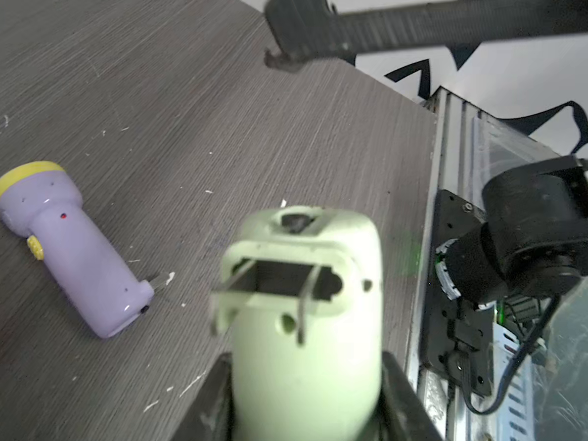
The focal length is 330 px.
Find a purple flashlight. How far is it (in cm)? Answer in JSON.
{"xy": [72, 248], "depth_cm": 21.7}
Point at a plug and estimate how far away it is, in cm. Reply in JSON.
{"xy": [301, 310], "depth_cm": 6.1}
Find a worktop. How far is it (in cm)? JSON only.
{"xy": [72, 27], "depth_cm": 35.9}
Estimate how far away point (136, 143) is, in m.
0.31
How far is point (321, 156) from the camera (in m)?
0.39
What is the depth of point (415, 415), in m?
0.07
